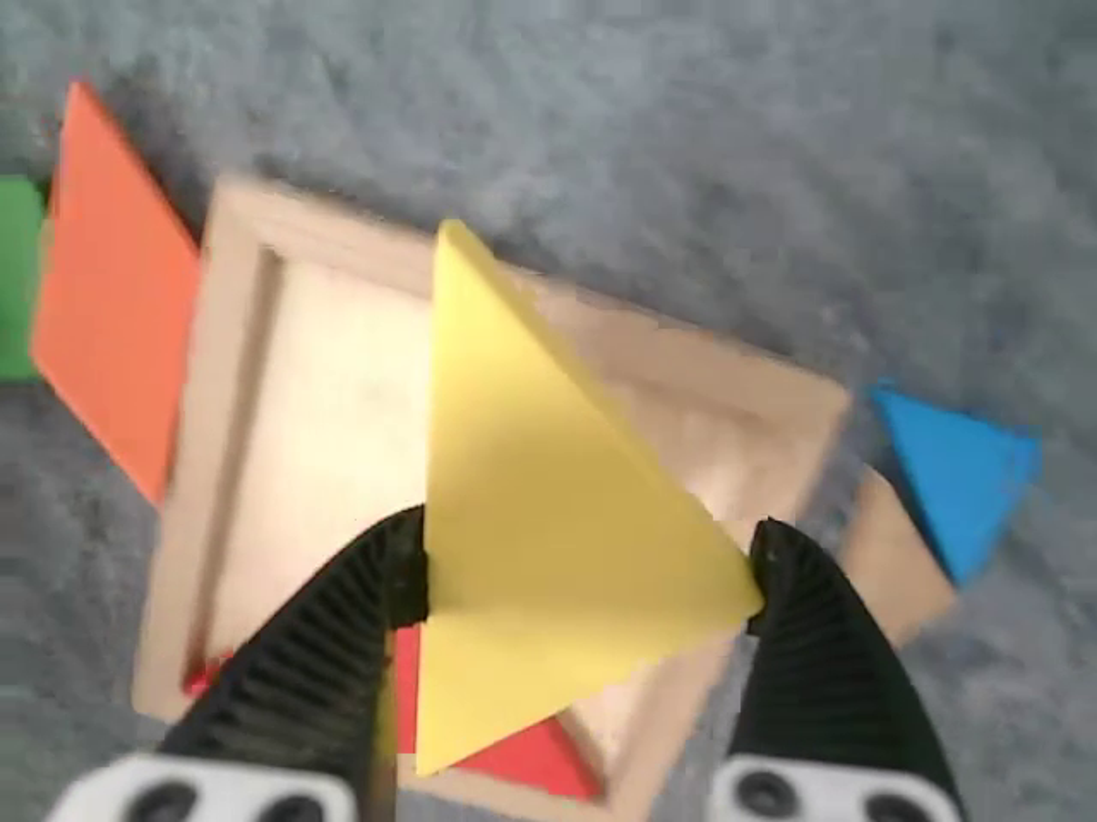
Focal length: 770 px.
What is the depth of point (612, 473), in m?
0.104
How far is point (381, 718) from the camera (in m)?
0.084
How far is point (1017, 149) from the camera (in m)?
0.142
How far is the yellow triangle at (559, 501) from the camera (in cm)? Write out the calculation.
Actual size ≈ 3.8 cm
Endpoints: (427, 497), (701, 507)
Size in pixels = √((701 - 427)² + (507 - 497)²) = 274 px
Depth = focal length × actual size / size in pixels = 770 × 3.8 / 274 = 10.7 cm
